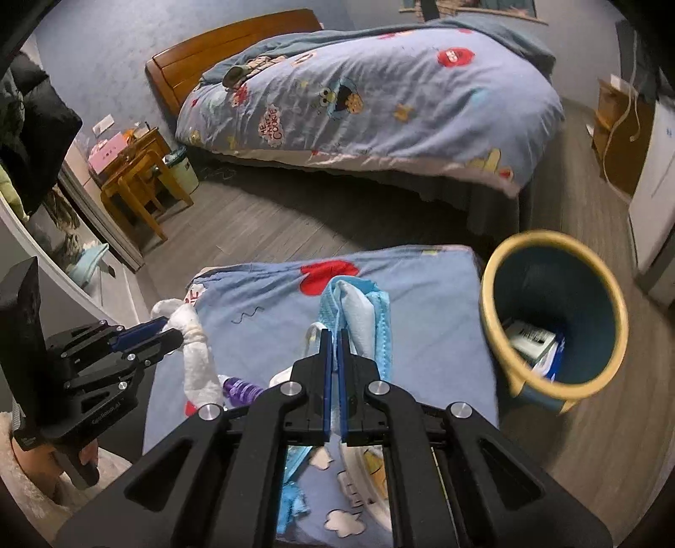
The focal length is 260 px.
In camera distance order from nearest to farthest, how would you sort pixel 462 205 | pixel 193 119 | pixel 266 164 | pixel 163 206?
1. pixel 462 205
2. pixel 266 164
3. pixel 193 119
4. pixel 163 206

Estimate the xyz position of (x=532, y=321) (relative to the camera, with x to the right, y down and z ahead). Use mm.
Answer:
(408, 93, 413)

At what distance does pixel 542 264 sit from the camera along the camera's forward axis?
13.04 inches

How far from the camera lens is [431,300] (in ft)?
1.09

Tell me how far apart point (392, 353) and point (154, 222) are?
50.76 inches

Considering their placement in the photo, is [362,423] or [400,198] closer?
[362,423]

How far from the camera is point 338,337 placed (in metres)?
0.12

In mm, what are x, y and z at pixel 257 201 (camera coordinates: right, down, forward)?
(-334, -325, 1064)

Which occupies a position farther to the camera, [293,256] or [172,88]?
[172,88]

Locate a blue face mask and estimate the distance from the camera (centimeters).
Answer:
[358, 312], 13.1 centimeters

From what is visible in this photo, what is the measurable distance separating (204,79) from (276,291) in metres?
1.69

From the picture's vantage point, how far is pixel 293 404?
7.3 centimetres

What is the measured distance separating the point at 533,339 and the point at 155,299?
3.962ft

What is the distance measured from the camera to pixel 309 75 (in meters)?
0.58

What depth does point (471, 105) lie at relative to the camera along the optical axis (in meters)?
0.30

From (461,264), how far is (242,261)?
70.6 centimetres

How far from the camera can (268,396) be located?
0.243 ft

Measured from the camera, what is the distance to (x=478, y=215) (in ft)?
1.60

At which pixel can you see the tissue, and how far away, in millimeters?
[195, 358], 176 millimeters
